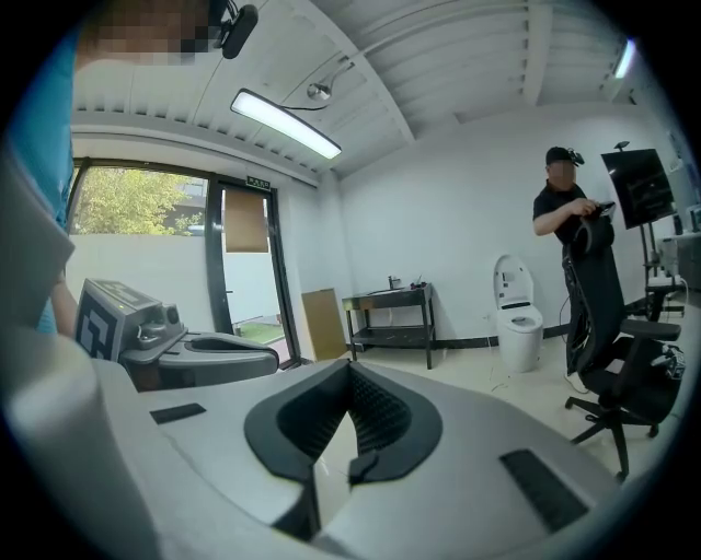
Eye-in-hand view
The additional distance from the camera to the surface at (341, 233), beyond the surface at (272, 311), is 0.4 meters.
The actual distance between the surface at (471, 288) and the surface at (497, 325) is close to 0.5 meters.
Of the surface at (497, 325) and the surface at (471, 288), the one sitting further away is the surface at (471, 288).
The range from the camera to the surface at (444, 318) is 1.8 meters.
